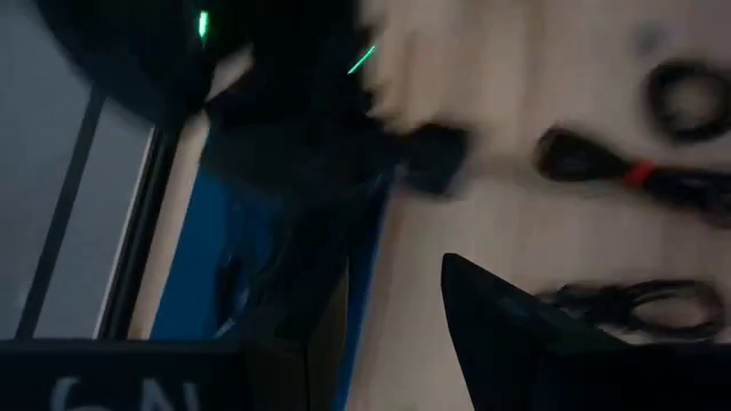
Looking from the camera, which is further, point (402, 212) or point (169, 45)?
point (402, 212)

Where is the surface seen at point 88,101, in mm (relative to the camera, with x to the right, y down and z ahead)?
(-1174, -454, 1535)

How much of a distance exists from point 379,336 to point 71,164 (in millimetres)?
1678

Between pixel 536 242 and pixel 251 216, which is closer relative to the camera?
pixel 536 242

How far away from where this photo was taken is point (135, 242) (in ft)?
1.368

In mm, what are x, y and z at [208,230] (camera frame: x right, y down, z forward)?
(-176, 23, 407)

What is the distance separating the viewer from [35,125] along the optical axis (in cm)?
154.4

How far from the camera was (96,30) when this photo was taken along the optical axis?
0.353 ft

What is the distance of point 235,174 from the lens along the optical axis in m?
0.174

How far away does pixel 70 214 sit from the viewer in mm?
1445

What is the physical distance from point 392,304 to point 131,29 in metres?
0.315

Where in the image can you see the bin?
[263, 263]

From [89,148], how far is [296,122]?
171.5 centimetres

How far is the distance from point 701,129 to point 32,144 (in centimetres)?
209.5

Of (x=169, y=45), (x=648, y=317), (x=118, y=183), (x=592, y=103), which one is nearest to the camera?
(x=169, y=45)

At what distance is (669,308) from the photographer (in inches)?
13.31

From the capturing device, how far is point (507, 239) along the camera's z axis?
36.9 centimetres

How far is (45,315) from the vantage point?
4.471 ft
